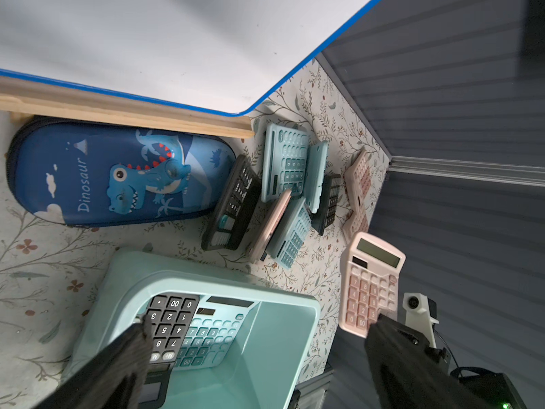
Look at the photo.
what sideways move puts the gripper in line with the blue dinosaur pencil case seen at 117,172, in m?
0.141 m left, roughly.
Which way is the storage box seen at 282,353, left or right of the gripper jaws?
Right, judging by the image.
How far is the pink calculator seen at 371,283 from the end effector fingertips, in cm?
Close to 33.0 cm.
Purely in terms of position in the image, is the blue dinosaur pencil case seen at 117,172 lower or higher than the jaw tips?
The blue dinosaur pencil case seen at 117,172 is higher in the image.
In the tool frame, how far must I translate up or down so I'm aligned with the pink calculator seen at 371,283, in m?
Move 0.180 m down.
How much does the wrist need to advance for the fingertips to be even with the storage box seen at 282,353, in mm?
That'd be 160 mm.
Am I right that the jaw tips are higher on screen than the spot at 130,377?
Yes.
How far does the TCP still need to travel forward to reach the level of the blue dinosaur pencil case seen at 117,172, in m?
Around 0.160 m to go.
